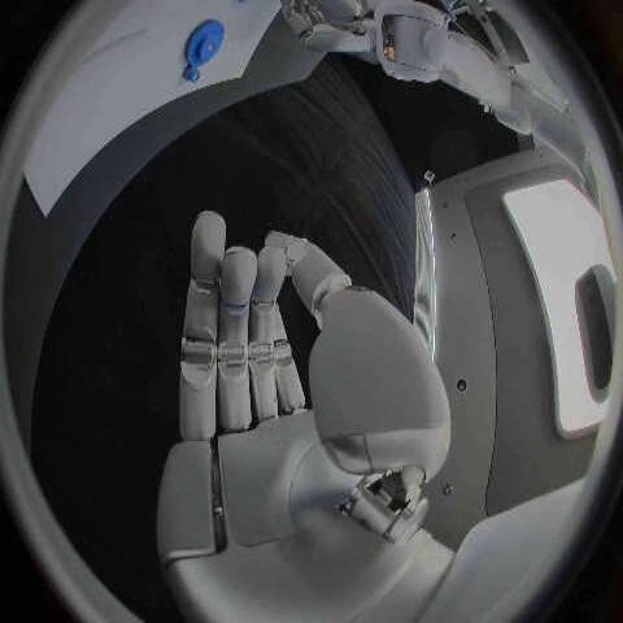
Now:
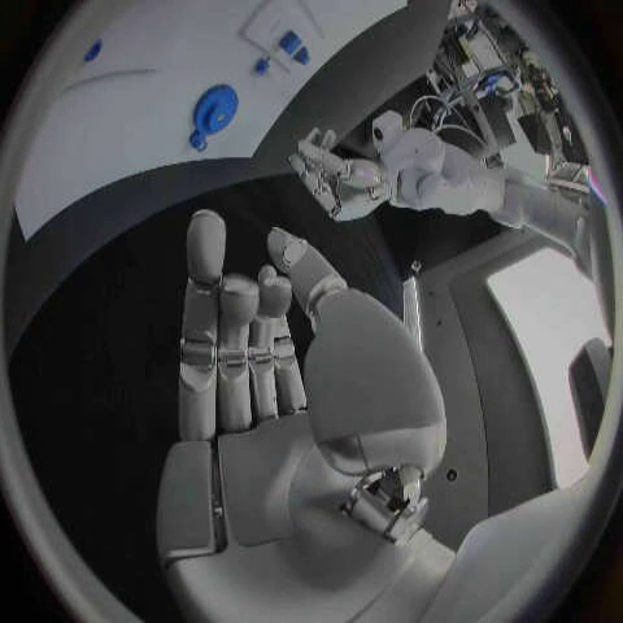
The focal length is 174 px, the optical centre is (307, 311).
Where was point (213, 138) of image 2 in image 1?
[204, 67]
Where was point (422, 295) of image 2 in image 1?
[435, 207]
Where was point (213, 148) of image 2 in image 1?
[205, 76]
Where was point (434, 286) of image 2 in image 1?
[448, 197]
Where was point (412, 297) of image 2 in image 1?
[424, 207]
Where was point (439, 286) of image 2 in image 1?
[453, 197]
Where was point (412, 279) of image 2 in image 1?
[424, 190]
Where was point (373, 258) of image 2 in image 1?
[381, 166]
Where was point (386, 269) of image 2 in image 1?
[396, 177]
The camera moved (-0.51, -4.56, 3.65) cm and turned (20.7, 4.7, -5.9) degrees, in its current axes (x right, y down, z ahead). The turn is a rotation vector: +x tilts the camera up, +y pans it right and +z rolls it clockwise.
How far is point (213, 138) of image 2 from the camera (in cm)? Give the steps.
In image 1: (204, 67)
Lens distortion: too large to triangulate
Depth by eye: about 19.1 cm
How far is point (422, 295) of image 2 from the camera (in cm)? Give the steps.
In image 1: (435, 207)
Lens distortion: too large to triangulate
Depth by eye: about 239.7 cm
